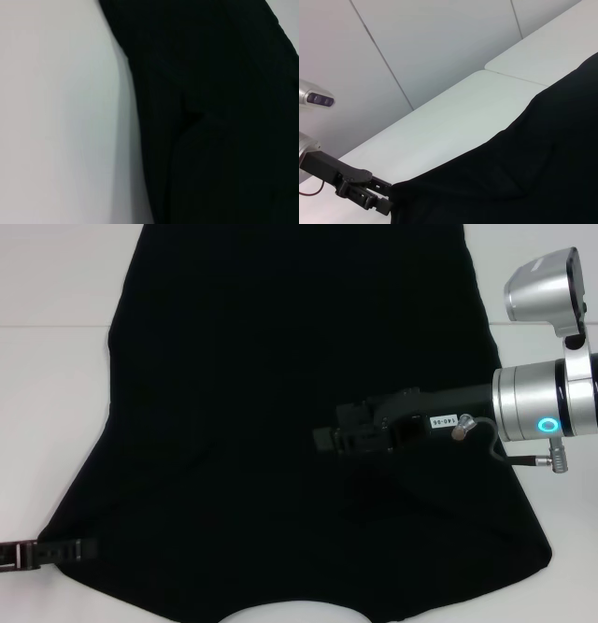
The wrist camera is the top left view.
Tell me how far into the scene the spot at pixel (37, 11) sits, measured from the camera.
~9.9 inches

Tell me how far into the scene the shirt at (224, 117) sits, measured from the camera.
~12.9 inches

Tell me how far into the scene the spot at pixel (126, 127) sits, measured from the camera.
~9.4 inches

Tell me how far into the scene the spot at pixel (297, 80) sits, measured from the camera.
~21.5 inches

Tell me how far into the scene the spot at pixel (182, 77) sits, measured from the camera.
~12.6 inches

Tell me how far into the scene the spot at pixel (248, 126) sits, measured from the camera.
~13.9 inches

